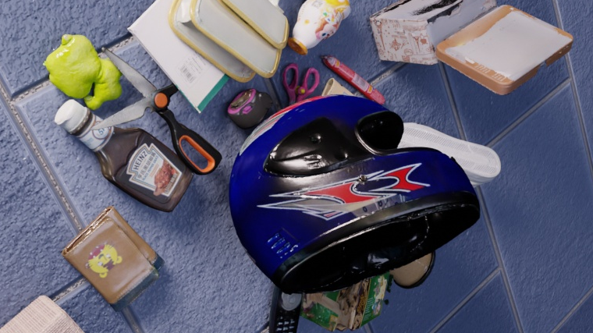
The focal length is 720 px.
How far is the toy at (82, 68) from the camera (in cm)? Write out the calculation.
Endpoints: (61, 37), (121, 94)
True size ≈ 10.2 cm
Size in pixels = √((121 - 61)² + (94 - 37)²) = 83 px
Distance = focal length × true size / size in pixels = 720 × 10.2 / 83 = 88.5 cm
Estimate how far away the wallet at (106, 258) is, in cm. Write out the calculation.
Endpoints: (84, 228), (142, 290)
True size ≈ 11.1 cm
Size in pixels = √((142 - 84)² + (290 - 228)²) = 85 px
Distance = focal length × true size / size in pixels = 720 × 11.1 / 85 = 94.0 cm
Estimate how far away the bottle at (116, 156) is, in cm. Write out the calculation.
Endpoints: (58, 109), (184, 194)
True size ≈ 19.5 cm
Size in pixels = √((184 - 58)² + (194 - 109)²) = 152 px
Distance = focal length × true size / size in pixels = 720 × 19.5 / 152 = 92.4 cm
